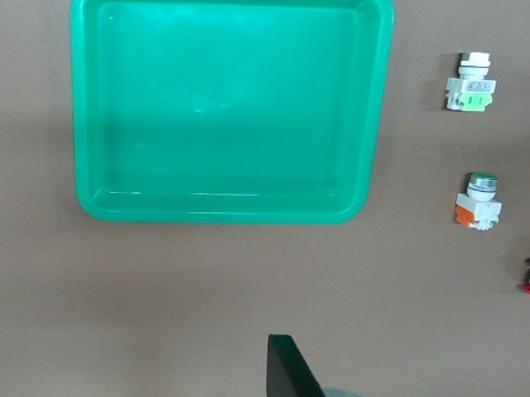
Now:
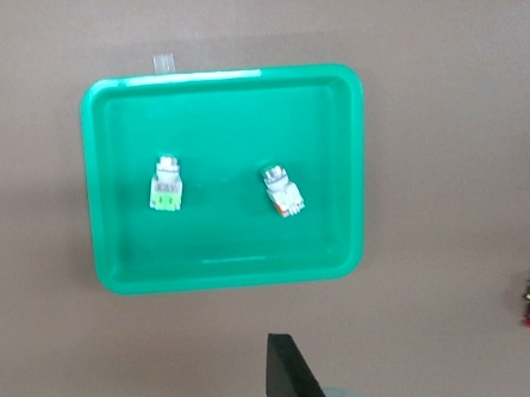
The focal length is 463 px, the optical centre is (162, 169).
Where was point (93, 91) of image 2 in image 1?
out of view
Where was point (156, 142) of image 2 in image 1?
[155, 56]
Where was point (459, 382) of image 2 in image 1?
[443, 339]
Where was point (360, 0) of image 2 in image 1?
out of view
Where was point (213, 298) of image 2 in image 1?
[201, 233]
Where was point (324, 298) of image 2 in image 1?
[318, 244]
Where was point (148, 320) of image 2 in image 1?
[129, 249]
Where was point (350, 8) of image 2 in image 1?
out of view
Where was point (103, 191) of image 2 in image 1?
[90, 106]
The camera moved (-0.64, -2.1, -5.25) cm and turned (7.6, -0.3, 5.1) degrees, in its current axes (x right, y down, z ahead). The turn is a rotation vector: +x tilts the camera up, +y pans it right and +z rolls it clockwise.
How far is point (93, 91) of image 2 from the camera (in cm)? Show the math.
Match in image 1: out of view, so can't triangulate
Depth by eye ≈ 52.9 cm
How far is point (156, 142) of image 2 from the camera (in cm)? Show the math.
Match in image 1: (155, 56)
Lens distortion: small
Without the rotation = (155, 56) rotated by (-7.6, 0.3, -5.1) degrees = (150, 120)
Parallax in y = 120 - 142 = -22 px
Pixels from centre = 120 - 169 = -49 px
Depth = (focal length · move down - pixels from centre · move ahead) / parallax = (463 · (-2.1) - (-49) · (-5.25)) / (-22) = (-972.3 - 257.25) / (-22) = -1229.55 / (-22) = 55.9 cm
